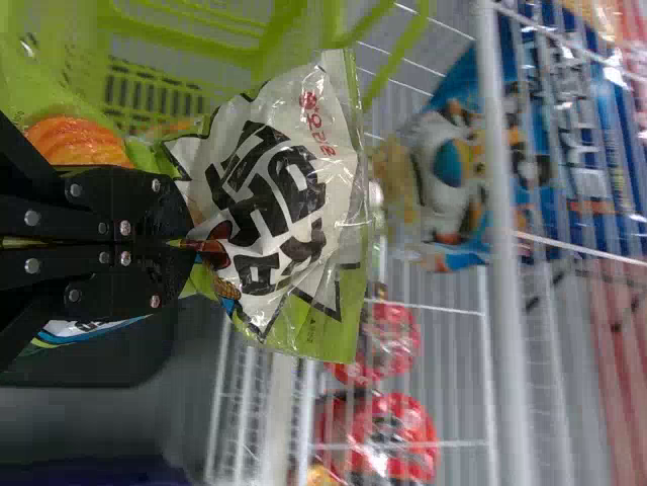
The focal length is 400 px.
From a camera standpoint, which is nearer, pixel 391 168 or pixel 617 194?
pixel 617 194

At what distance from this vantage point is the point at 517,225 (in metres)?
0.371

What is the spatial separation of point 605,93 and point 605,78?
0.57 inches

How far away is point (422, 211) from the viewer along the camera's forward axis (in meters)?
0.451

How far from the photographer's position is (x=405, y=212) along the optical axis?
0.470 meters

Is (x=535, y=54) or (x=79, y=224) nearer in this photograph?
(x=79, y=224)

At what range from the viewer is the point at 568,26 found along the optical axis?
0.365 m

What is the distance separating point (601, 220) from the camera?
34.1cm

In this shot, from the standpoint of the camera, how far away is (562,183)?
0.350 metres

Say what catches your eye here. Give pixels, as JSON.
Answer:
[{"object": "white-and-green snack bag", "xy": [274, 193]}]

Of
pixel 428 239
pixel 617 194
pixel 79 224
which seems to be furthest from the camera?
pixel 428 239

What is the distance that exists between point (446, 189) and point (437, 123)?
8.1 cm

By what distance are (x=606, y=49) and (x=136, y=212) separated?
0.422m

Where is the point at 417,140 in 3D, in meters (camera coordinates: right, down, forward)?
(0.103, -0.117, 0.463)

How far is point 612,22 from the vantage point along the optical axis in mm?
365

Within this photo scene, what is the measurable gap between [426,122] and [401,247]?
15.0cm

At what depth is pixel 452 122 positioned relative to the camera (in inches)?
17.15

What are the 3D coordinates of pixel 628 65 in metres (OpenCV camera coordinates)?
(0.272, -0.159, 0.358)
